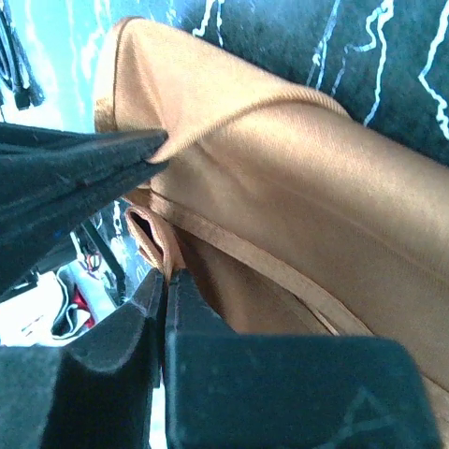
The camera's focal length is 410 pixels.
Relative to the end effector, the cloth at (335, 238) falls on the right.
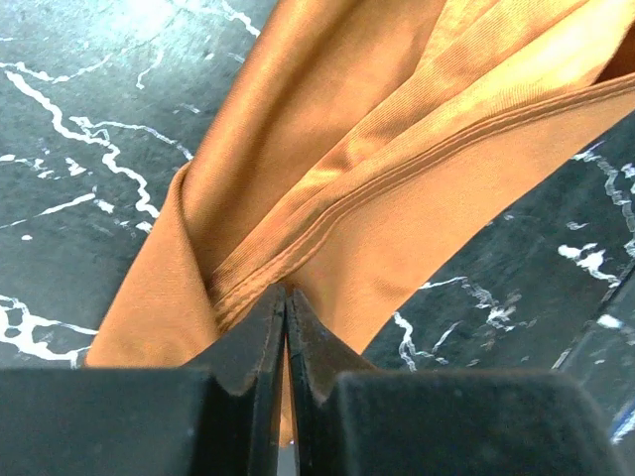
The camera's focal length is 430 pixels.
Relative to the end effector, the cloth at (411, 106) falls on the right.
